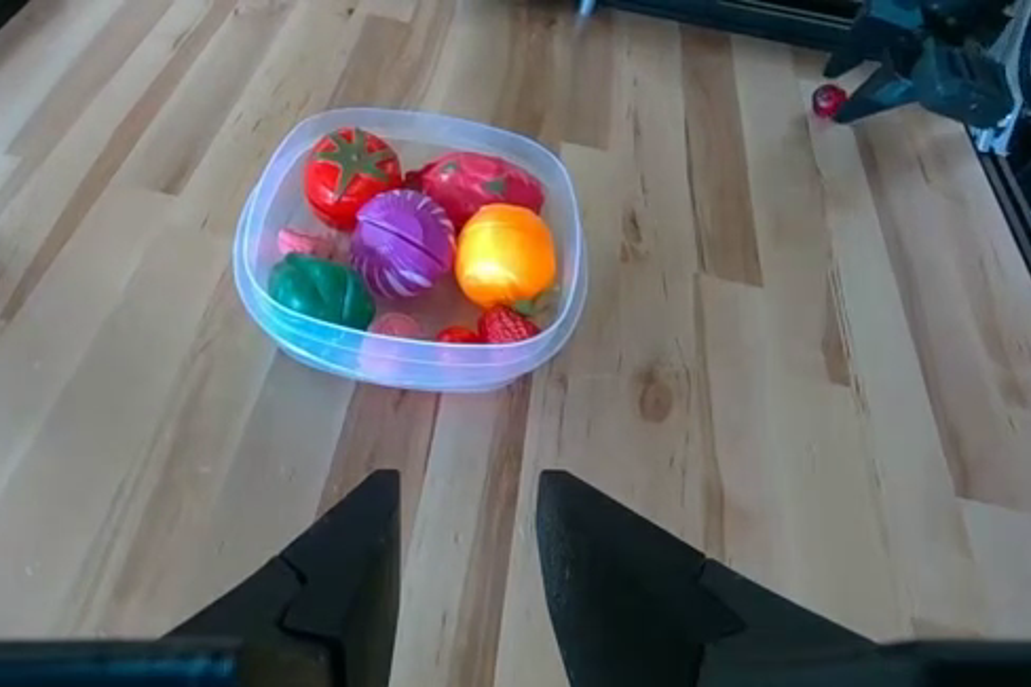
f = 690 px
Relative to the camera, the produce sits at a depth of 0.330 metres.
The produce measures 0.049 metres across.
